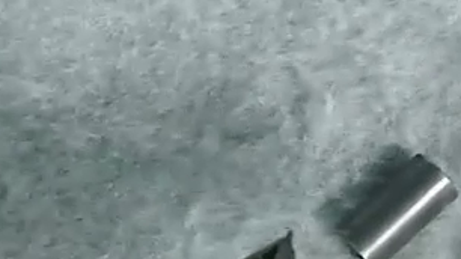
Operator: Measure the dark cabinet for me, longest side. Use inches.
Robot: I don't see any dark cabinet in this image.
